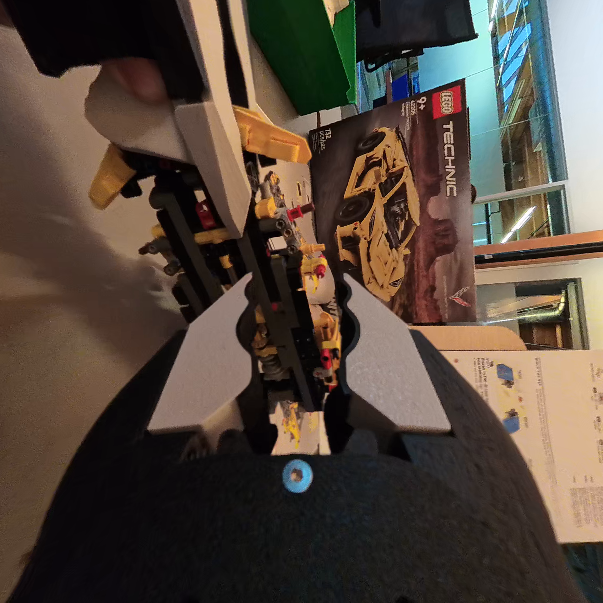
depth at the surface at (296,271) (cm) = 15.4
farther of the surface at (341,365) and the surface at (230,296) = surface at (230,296)
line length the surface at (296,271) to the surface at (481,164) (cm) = 473.0
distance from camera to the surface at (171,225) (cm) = 14.0
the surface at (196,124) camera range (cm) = 9.3
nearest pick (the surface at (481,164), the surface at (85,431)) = surface at (85,431)
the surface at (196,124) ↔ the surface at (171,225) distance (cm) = 6.2
